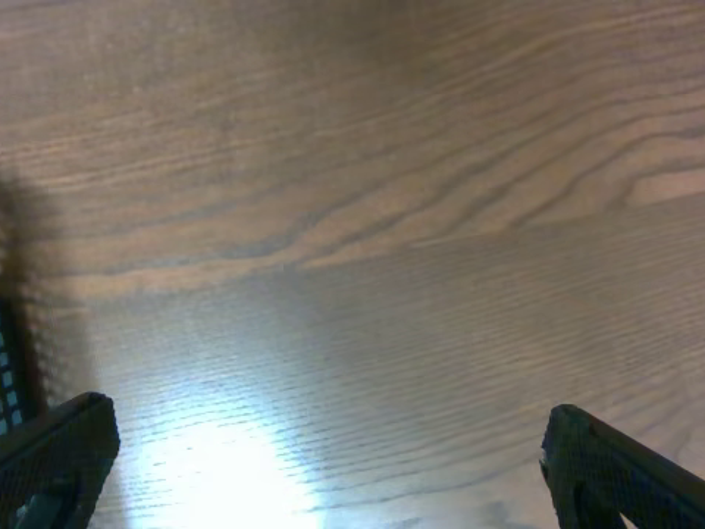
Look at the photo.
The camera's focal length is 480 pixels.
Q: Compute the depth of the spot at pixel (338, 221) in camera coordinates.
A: 31.2 centimetres.
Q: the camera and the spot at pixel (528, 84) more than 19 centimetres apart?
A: Yes.
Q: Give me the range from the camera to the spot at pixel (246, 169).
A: 30.5 centimetres.
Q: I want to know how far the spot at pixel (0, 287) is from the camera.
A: 29.7 centimetres.
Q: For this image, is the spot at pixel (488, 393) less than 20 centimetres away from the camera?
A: No.
